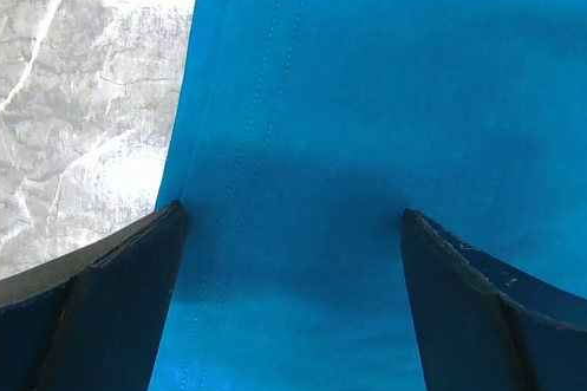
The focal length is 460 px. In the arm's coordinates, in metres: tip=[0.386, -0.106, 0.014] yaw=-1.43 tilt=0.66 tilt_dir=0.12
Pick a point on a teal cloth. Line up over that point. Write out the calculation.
Teal cloth: at (454, 47)
Spot straight below the gripper: (290, 215)
Gap right in the image ≈ 0.049 m
Gap up in the image ≈ 0.054 m
Image right, in the arm's axes = (cos(yaw), sin(yaw)) = (cos(-1.43), sin(-1.43)) = (0.140, -0.990)
Image up, in the arm's axes = (-sin(yaw), cos(yaw)) = (0.990, 0.140)
Move = gap right × image right + gap up × image up = 0.049 × (0.140, -0.990) + 0.054 × (0.990, 0.140) = (0.060, -0.041) m
New position = tip + move = (0.386, -0.106) + (0.060, -0.041) = (0.446, -0.147) m
Distance to move = √(0.060² + (-0.041)²) = 0.073 m
Already lined up (within 0.02 m)? 0.073 ≥ 0.02, so no
